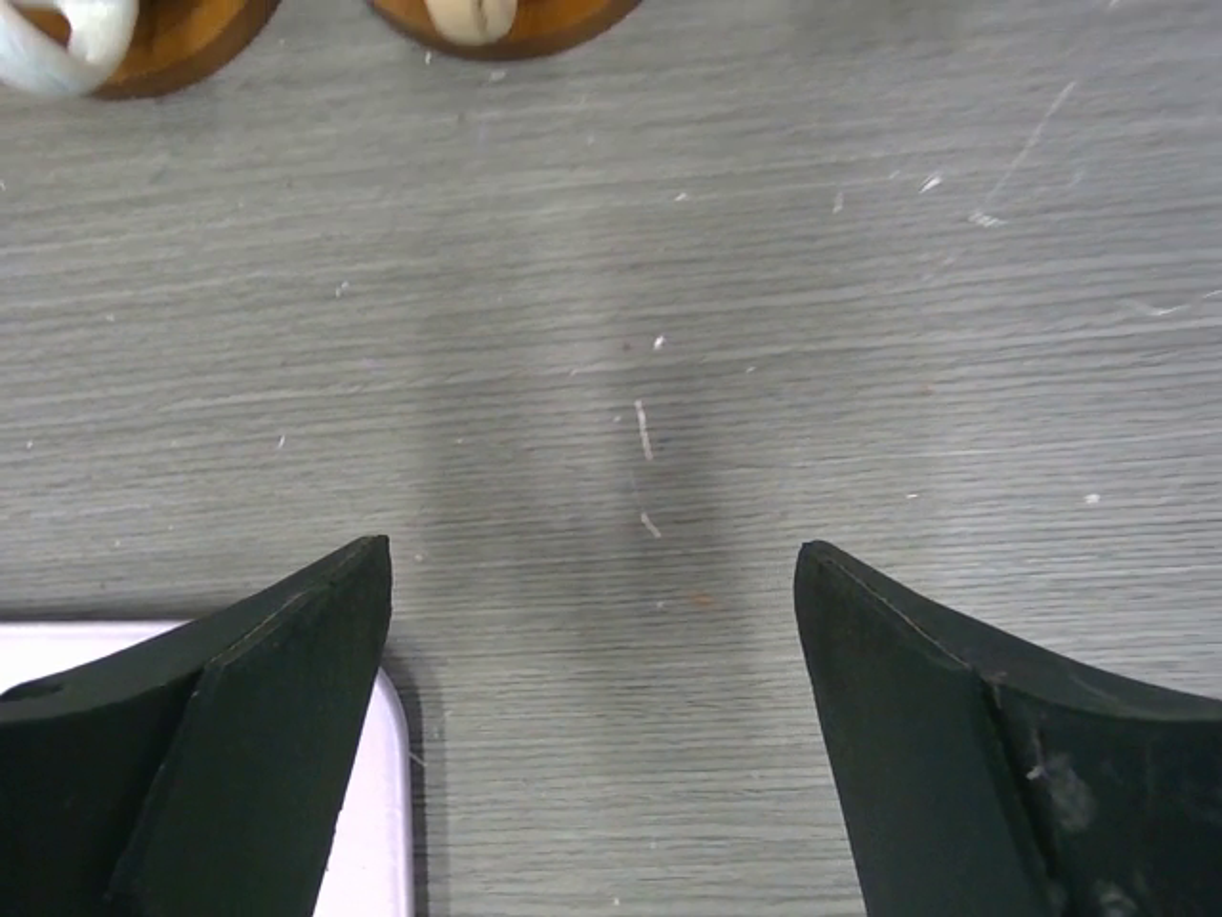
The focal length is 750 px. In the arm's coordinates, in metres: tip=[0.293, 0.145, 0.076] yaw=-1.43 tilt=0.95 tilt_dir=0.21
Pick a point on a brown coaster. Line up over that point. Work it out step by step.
Brown coaster: pixel (531, 37)
Spot straight below the gripper: (613, 547)
Offset right in the image ≈ -0.022 m
Offset up in the image ≈ 0.140 m
Image right, in the arm's axes = (cos(yaw), sin(yaw)) = (cos(-1.43), sin(-1.43)) = (0.140, -0.990)
Image up, in the arm's axes = (-sin(yaw), cos(yaw)) = (0.990, 0.140)
Move = offset right × image right + offset up × image up = -0.022 × (0.140, -0.990) + 0.140 × (0.990, 0.140) = (0.136, 0.041) m
Goal = tip + move = (0.293, 0.145) + (0.136, 0.041) = (0.429, 0.186) m
Length of the move = √(0.136² + 0.041²) = 0.142 m
Lined up before the move (within 0.02 m)? 0.142 ≥ 0.02, so no
